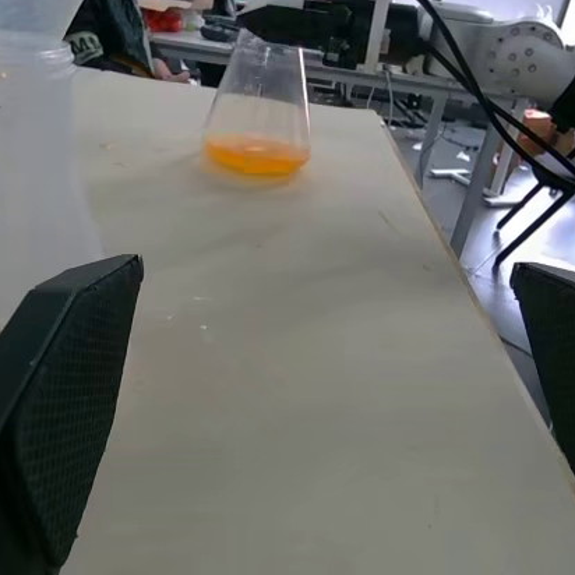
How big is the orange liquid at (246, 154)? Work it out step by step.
Physical size ≈ 8.4 cm
Opposite edges: (206, 147), (303, 164)
Size in pixels = √((303 - 206)² + (164 - 147)²) = 98 px
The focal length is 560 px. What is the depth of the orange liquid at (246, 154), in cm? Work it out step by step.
Depth = focal length × physical size / size in pixels = 560 × 8.4 / 98 = 48.0 cm
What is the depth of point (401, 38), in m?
0.381
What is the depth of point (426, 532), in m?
0.186
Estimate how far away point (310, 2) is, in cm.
37.9
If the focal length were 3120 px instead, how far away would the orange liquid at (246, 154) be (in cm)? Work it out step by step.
Depth = focal length × physical size / size in pixels = 3120 × 8.4 / 98 = 267.4 cm
